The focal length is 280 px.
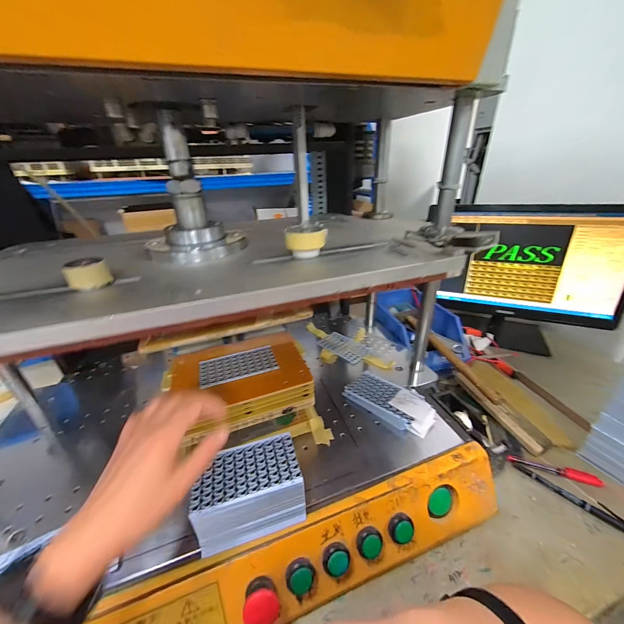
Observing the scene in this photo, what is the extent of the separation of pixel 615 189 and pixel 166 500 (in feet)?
4.071

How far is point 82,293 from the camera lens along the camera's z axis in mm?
275

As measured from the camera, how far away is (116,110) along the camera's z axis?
0.276 metres

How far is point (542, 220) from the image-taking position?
24.71 inches

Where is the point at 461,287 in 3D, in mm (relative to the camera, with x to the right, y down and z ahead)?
(409, -68, 754)

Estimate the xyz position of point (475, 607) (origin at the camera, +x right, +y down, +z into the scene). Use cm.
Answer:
(12.0, 21.7, 20.3)

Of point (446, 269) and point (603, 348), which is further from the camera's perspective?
point (603, 348)

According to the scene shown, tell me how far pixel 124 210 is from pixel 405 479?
1681 millimetres

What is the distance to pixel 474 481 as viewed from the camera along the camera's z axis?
37.9 cm

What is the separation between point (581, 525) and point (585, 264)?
52.1 cm

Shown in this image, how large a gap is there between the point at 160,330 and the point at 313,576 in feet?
1.052

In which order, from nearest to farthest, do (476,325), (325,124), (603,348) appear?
(325,124) → (603,348) → (476,325)

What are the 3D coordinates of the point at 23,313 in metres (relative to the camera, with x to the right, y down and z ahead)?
(-0.256, 0.001, 0.244)

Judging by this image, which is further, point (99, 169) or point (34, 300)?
point (99, 169)

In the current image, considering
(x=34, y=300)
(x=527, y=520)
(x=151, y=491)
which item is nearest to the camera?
(x=151, y=491)

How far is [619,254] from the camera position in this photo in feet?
1.878

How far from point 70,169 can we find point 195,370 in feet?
4.949

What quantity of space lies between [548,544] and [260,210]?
165.6cm

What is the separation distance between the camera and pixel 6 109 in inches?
15.83

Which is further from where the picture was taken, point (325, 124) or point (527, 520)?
point (325, 124)

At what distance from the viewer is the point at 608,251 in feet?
1.914

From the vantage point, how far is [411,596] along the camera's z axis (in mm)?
326

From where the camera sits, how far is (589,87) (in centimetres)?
82.9
